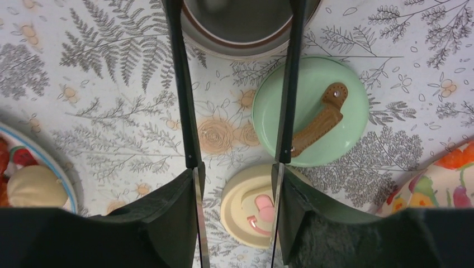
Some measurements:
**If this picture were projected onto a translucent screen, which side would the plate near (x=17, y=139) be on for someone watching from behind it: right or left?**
right

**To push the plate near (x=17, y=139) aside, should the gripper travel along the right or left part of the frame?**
left

